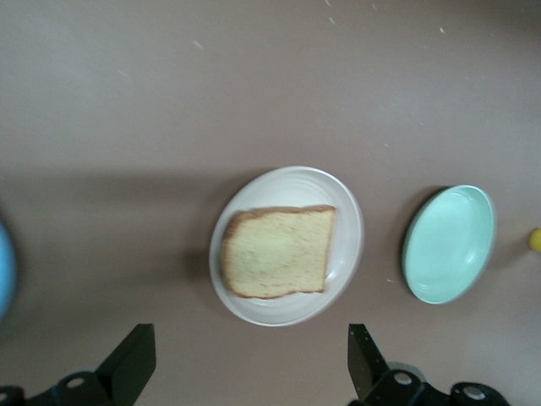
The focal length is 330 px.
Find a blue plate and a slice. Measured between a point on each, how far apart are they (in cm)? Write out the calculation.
Blue plate: at (450, 237), depth ~ 54.1 cm
Slice: at (275, 249), depth ~ 38.9 cm
Gap across the image ~ 29.2 cm
Depth gap = 54.1 - 38.9 = 15.2 cm
Distance = sqrt(gap across the image**2 + depth gap**2) = sqrt(29.2**2 + 15.2**2) = 32.9 cm
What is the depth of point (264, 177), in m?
0.358
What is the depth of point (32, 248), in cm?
29.6
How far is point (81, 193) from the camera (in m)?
0.304
